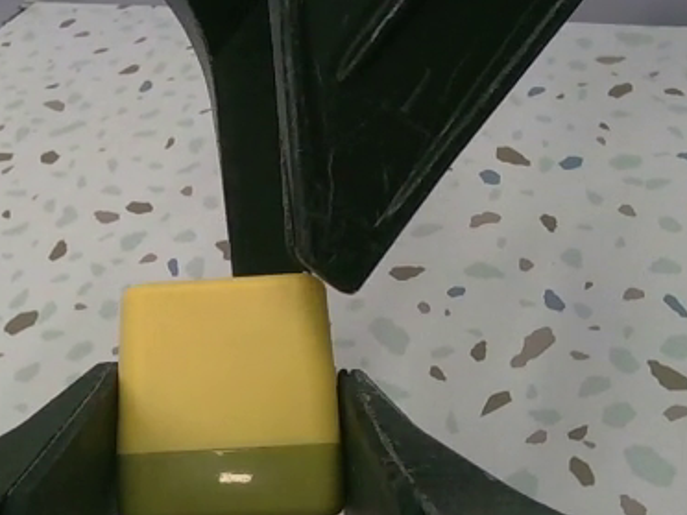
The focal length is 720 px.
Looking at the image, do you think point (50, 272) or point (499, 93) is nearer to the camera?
point (499, 93)

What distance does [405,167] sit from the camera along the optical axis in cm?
12.4

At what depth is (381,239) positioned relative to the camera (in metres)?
0.12

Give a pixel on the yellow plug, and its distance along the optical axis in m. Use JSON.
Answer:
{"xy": [228, 370], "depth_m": 0.128}

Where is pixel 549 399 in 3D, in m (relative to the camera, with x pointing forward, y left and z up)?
(0.342, -0.094, -0.066)

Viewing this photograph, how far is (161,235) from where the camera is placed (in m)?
0.45

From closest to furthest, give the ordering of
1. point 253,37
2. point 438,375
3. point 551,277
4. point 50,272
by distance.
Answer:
point 253,37, point 438,375, point 551,277, point 50,272

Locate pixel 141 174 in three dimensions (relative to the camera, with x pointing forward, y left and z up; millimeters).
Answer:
(506, 145, 60)

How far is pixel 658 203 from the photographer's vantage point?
43.3 centimetres

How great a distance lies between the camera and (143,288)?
0.13 metres

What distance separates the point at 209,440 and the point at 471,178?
0.37 metres

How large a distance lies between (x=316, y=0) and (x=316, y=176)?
0.03 m

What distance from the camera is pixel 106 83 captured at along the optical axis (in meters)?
0.61

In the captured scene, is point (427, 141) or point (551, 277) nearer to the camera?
point (427, 141)

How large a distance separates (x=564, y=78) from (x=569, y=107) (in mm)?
39

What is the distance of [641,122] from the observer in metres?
0.49

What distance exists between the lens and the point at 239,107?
19.6 centimetres

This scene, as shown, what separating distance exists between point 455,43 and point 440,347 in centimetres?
25.9
